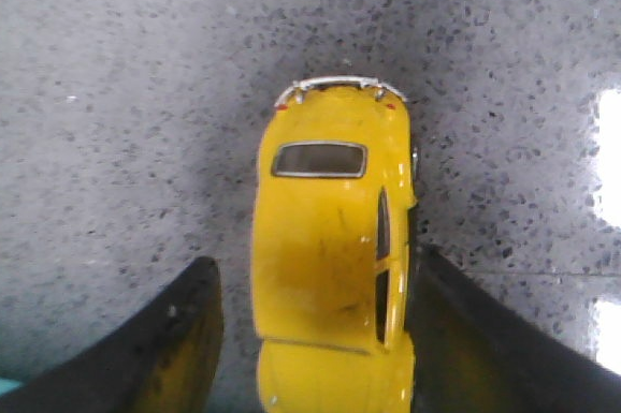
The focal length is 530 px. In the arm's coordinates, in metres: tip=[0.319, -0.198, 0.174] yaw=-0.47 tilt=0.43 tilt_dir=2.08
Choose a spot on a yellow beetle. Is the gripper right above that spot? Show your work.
Yellow beetle: at (333, 275)
Where the gripper would land: (319, 309)
Offset right in the picture ≈ 0.003 m
Offset up in the picture ≈ 0.008 m
Picture right, in the arm's axes = (cos(yaw), sin(yaw)) = (cos(-0.47), sin(-0.47)) = (0.892, -0.453)
Picture up, in the arm's axes = (-sin(yaw), cos(yaw)) = (0.453, 0.892)
Move = offset right · picture right + offset up · picture up = 0.003 · (0.892, -0.453) + 0.008 · (0.453, 0.892) = (0.006, 0.006) m
Target = tip + move = (0.319, -0.198) + (0.006, 0.006) = (0.325, -0.192) m
Length of the move = √(0.006² + 0.006²) = 0.008 m
Lined up (within 0.02 m)? 0.008 < 0.02, so yes
